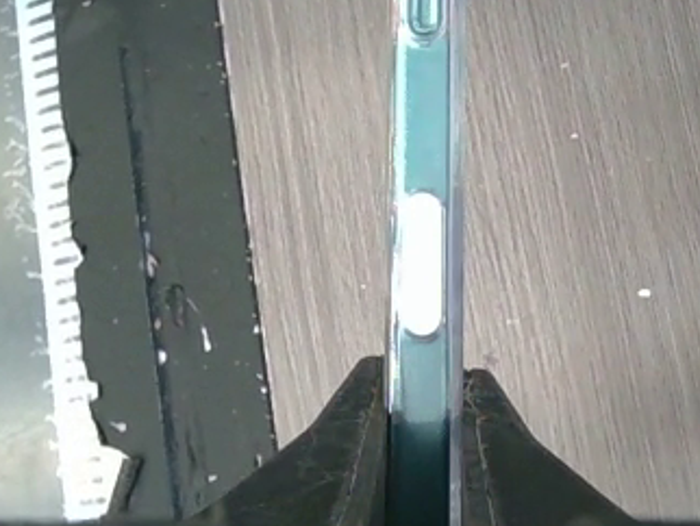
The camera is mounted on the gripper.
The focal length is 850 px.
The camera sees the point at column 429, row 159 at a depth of 11.6 centimetres.
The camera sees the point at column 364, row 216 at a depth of 42.6 centimetres.
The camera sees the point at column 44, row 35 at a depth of 51.0 centimetres.
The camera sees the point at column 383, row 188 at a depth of 42.3 centimetres.
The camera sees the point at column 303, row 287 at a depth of 43.4 centimetres.
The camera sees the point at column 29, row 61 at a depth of 51.2 centimetres.
